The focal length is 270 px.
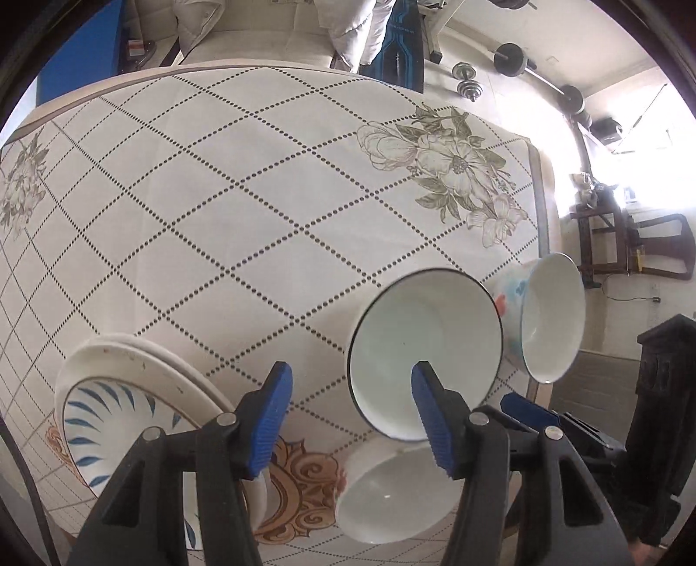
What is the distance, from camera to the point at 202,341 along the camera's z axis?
18.6cm

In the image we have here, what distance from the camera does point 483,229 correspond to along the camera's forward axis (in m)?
0.246

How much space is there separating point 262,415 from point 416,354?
0.154 m

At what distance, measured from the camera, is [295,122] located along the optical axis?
204 mm

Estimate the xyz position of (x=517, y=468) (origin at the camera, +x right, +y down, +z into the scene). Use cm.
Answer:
(5.5, 5.9, 5.8)

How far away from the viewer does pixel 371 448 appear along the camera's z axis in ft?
0.655

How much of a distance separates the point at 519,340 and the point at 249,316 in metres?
0.230

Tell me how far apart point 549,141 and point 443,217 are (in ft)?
6.332

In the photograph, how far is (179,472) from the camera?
56mm

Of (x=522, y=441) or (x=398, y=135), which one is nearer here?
(x=522, y=441)

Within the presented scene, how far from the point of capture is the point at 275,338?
0.655 feet

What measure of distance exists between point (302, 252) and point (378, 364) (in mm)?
104

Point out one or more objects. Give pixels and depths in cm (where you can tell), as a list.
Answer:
- tablecloth (244, 204): 19.5 cm
- pale sofa (260, 38)

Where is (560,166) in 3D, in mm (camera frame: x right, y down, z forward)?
(1467, -831, 1296)

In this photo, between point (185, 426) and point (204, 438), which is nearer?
point (204, 438)

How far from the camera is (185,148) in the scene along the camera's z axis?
7.17 inches

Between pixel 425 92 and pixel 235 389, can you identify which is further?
pixel 425 92

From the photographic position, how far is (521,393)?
0.262 meters
